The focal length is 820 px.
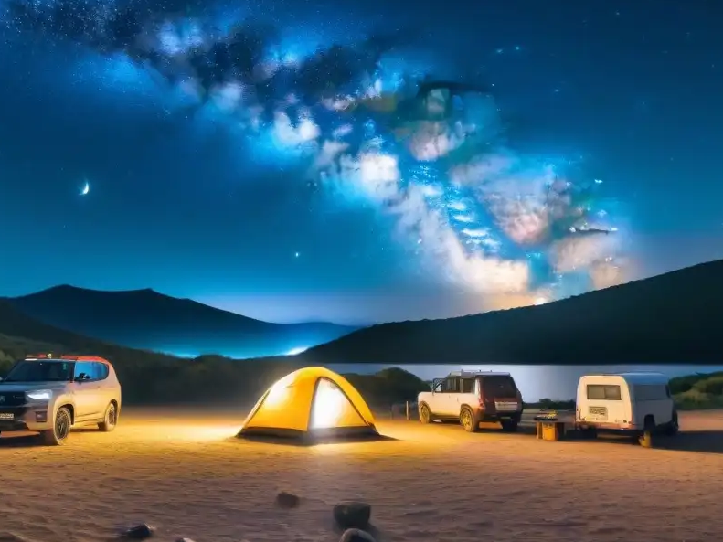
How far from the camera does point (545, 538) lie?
933cm

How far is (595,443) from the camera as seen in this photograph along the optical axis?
21475 millimetres

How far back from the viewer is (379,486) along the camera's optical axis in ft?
43.4

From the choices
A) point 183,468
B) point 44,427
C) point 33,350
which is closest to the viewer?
point 183,468

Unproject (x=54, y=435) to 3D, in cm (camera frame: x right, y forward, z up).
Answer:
(-710, 1876, -381)

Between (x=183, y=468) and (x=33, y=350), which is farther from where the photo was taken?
(x=33, y=350)

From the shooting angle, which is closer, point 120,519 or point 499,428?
point 120,519

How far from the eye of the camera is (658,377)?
22.5 meters

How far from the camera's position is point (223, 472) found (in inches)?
576

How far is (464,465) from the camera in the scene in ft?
52.8

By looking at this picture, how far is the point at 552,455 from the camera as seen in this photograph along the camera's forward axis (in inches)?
721

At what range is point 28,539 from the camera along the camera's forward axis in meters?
8.78

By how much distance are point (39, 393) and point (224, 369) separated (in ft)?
125

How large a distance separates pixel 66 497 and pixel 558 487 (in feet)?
24.6

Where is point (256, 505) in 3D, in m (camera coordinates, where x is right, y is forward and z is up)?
(-1.45, 11.30, -3.24)

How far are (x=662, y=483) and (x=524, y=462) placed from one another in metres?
3.69

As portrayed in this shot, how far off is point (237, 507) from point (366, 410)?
10.6 m

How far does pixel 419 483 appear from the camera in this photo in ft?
44.7

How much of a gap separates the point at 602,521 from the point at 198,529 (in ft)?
16.2

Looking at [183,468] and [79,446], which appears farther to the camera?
[79,446]

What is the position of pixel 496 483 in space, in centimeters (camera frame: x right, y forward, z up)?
(221, 1359, -349)

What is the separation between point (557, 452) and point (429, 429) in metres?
7.13

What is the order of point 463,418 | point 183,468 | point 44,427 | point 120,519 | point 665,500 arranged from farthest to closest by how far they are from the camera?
point 463,418 → point 44,427 → point 183,468 → point 665,500 → point 120,519
